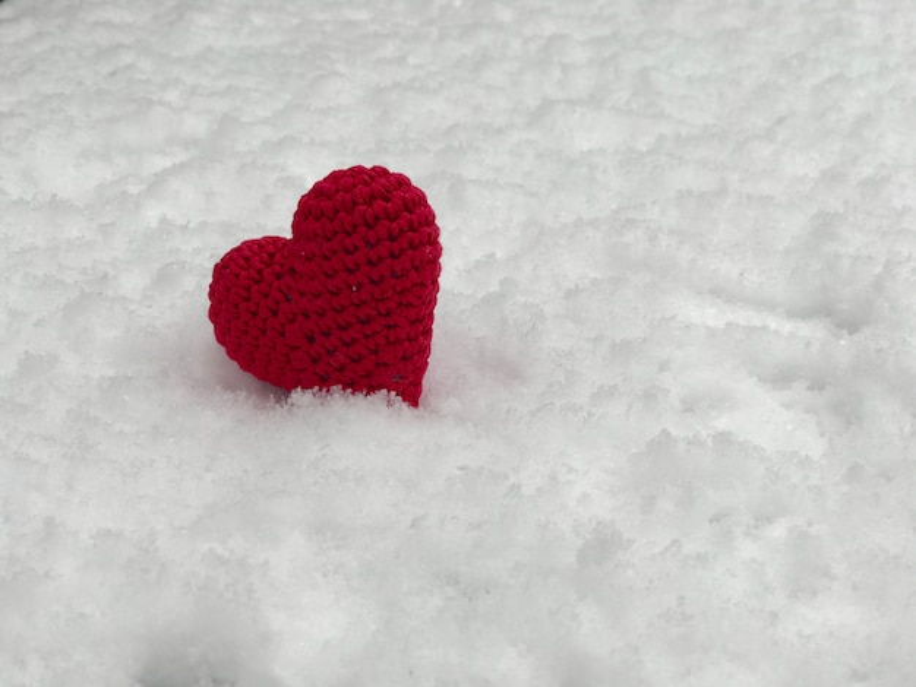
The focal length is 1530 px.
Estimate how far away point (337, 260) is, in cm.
41.1
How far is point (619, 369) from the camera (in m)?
0.455
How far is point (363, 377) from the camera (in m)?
0.427
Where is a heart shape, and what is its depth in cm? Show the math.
Location: (335, 290)
Edges: (242, 369), (432, 211)
Span in the image = sqrt((432 - 242)^2 + (369 - 211)^2) = 247 px
Real span: about 6.8 cm
Distance from the camera = focal length * real span / span in the image = 1530 * 6.8 / 247 = 42.1 cm
